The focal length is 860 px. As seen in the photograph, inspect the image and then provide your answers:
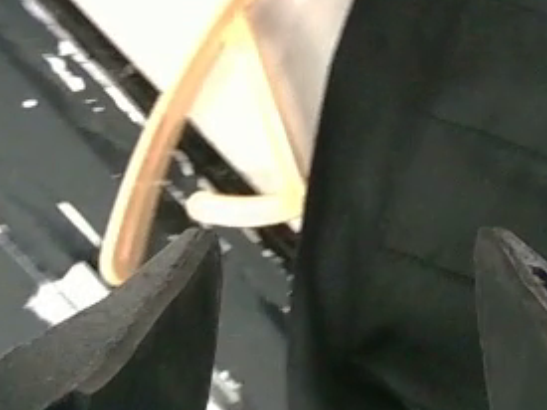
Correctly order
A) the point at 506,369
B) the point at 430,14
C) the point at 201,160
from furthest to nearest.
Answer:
the point at 201,160 → the point at 430,14 → the point at 506,369

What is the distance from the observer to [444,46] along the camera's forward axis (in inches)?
9.72

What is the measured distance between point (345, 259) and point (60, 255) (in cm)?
9.6

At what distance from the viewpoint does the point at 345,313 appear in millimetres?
258

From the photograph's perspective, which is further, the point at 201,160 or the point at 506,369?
the point at 201,160

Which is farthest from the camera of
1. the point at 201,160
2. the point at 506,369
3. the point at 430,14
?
the point at 201,160

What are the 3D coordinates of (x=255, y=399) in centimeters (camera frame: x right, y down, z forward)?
(-0.5, 6.2, 28.4)

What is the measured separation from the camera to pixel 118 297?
11.2 centimetres

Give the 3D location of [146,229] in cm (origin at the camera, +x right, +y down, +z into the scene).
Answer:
(-3.9, 0.8, 27.8)

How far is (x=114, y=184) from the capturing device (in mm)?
285

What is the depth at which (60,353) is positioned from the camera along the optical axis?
9.4 cm

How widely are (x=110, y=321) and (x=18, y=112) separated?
199 millimetres

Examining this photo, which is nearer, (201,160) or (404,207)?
(404,207)

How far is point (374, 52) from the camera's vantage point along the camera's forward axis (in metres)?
0.246

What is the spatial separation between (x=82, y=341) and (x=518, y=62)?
0.181 meters

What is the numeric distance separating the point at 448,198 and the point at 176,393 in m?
0.152

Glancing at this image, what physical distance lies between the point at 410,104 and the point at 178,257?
0.137 meters

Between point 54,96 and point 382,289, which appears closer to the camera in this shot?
point 382,289

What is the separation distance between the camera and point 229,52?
276 mm

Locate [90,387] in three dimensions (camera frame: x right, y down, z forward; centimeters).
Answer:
(-1.7, 1.7, 8.4)

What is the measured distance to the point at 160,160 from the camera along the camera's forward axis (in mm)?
272

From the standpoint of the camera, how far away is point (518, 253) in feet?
0.409

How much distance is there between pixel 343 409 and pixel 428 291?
0.043m
